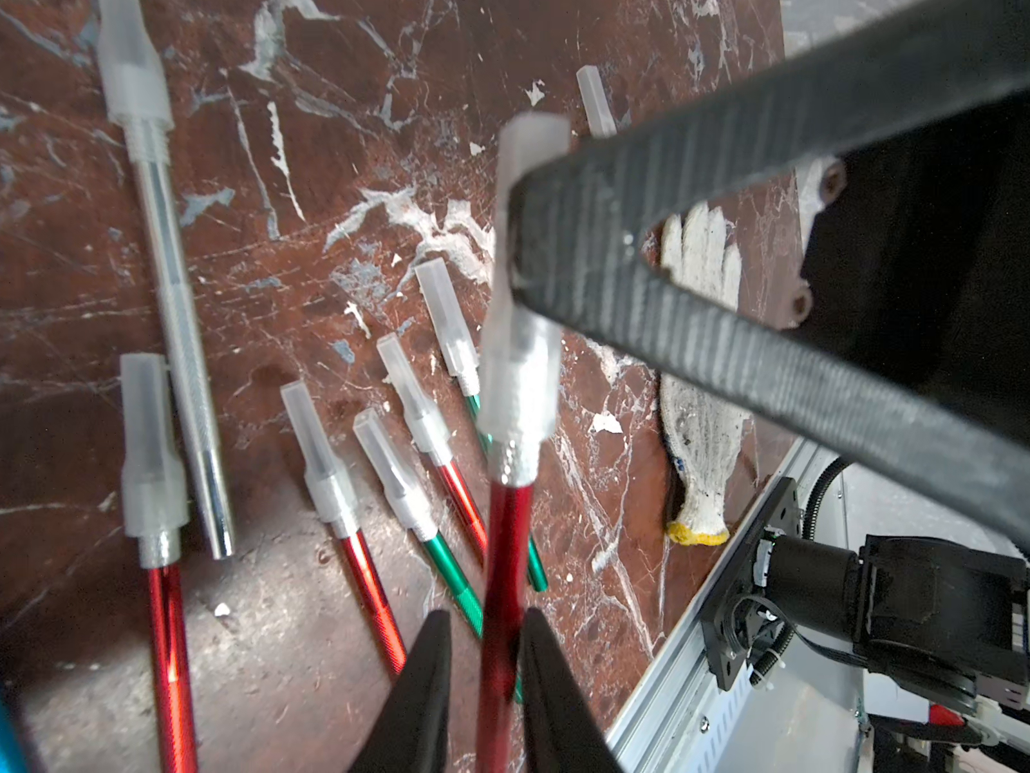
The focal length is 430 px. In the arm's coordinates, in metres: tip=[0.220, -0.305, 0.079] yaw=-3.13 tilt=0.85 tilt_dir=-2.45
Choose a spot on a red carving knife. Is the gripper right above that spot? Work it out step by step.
Red carving knife: pixel (501, 568)
Where the gripper would land: (364, 556)
Gap right in the picture ≈ -0.013 m (as if seen from straight overhead; perspective puts the point's pixel right of the landing spot)
Gap up in the picture ≈ 0.020 m (as if seen from straight overhead; perspective puts the point's pixel below the landing spot)
Picture right, in the arm's axes = (cos(yaw), sin(yaw)) = (cos(-3.13), sin(-3.13)) = (-1.000, -0.012)
Picture up, in the arm's axes = (-sin(yaw), cos(yaw)) = (0.012, -1.000)
Move = gap right × picture right + gap up × picture up = -0.013 × (-1.000, -0.012) + 0.020 × (0.012, -1.000) = (0.013, -0.020) m
Target = tip + move = (0.220, -0.305) + (0.013, -0.020) = (0.233, -0.325) m
Distance to move = √(0.013² + (-0.020)²) = 0.024 m
Lined up (within 0.02 m)? 0.024 ≥ 0.02, so no
